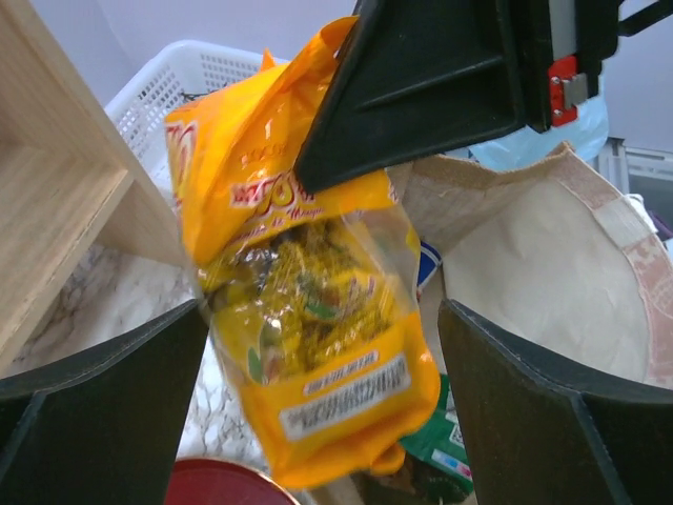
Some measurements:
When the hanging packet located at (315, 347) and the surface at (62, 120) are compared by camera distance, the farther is the surface at (62, 120).
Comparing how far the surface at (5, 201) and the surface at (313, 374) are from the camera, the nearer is the surface at (313, 374).
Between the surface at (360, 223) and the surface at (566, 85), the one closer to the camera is the surface at (566, 85).
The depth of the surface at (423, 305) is 52.2 cm.
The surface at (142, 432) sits 10.0 cm from the camera.
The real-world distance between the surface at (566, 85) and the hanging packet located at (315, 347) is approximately 11.9 cm.
